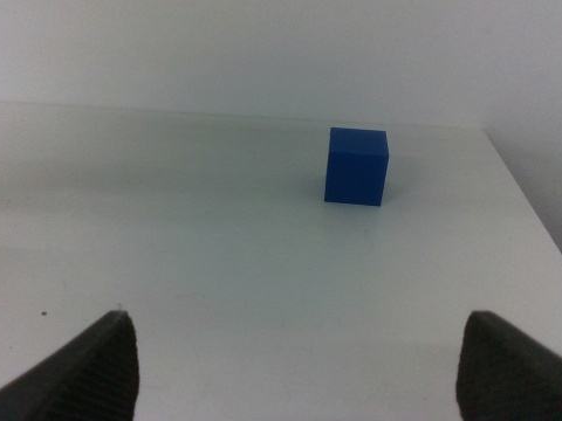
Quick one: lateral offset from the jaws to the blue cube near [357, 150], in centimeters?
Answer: Something like 6.5 cm to the right.
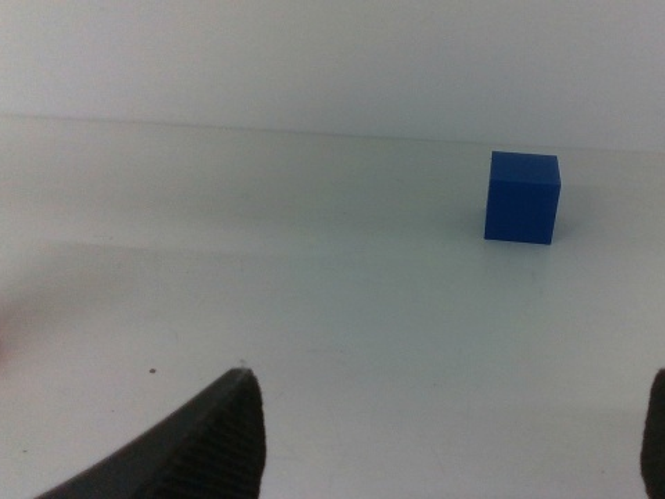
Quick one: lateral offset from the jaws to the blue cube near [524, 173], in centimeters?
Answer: Something like 6.6 cm to the right.
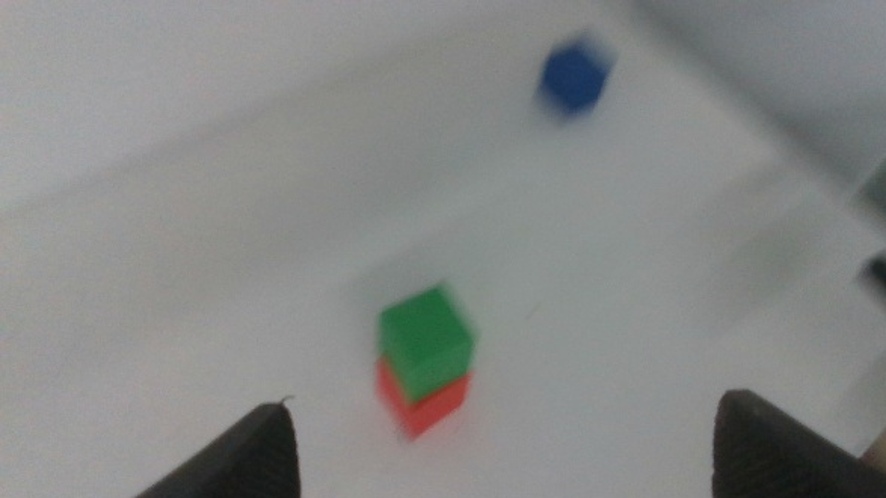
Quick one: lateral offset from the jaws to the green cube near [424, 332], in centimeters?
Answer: Something like 4.1 cm to the left.
